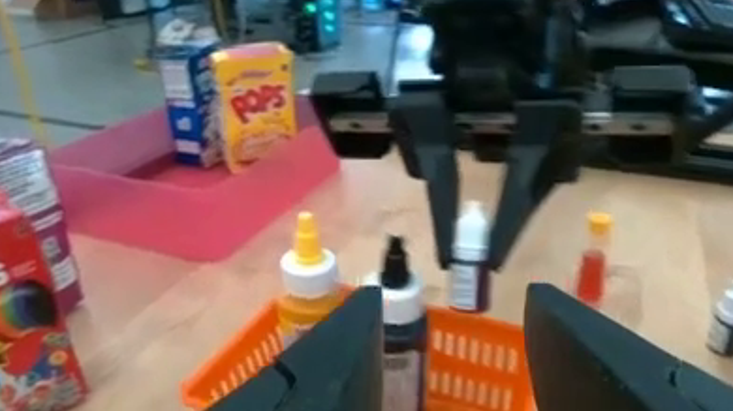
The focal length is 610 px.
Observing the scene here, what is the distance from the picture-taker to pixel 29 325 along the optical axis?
32.2 cm

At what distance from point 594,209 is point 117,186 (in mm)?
419

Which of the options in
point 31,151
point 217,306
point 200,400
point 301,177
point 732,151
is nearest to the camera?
point 200,400

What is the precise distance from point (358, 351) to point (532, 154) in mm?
210

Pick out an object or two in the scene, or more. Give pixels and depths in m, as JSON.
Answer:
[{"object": "dark bottle", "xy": [399, 342], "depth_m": 0.279}, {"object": "yellow-capped bottle", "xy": [309, 291], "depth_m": 0.296}]

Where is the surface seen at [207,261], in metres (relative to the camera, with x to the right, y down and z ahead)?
(-0.127, 0.045, 0.493)

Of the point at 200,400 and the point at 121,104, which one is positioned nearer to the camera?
the point at 200,400

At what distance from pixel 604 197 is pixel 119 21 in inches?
237.61

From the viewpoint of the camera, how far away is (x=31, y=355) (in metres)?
0.327

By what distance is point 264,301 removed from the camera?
444 mm

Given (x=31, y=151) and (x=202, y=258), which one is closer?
(x=31, y=151)

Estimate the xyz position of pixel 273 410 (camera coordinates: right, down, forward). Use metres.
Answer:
(-0.010, 0.021, 0.064)

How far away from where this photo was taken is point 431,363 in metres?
0.339

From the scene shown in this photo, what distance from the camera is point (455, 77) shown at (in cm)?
29.3

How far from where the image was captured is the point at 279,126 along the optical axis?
64.8 centimetres

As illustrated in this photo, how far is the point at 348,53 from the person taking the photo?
464.6 centimetres

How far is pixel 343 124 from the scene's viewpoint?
33.0cm

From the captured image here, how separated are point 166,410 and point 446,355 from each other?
16.1 cm
